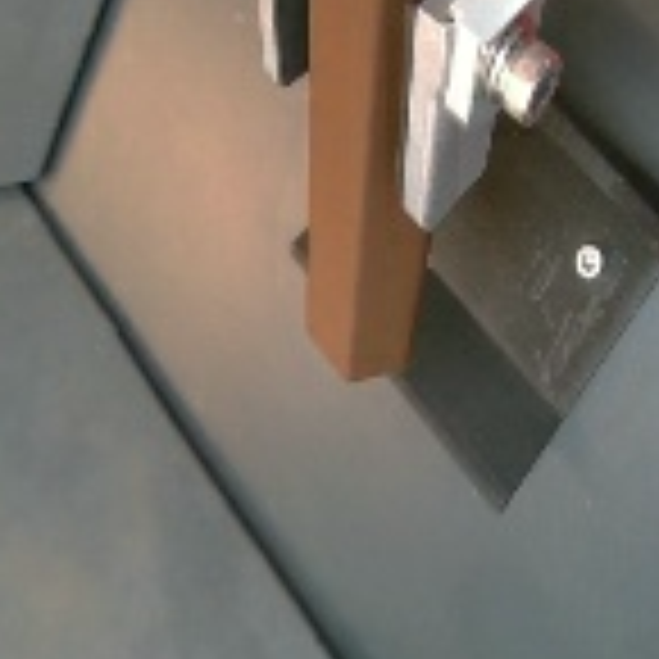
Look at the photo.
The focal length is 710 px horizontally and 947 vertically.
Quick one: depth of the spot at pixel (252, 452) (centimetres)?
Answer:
38.1 cm
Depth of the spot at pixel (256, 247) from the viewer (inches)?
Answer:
14.3 in
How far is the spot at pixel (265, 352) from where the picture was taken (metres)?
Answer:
0.369 m
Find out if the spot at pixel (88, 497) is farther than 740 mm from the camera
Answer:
no
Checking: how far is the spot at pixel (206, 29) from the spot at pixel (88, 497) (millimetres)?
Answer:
195 mm
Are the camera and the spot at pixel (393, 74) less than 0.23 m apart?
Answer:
yes
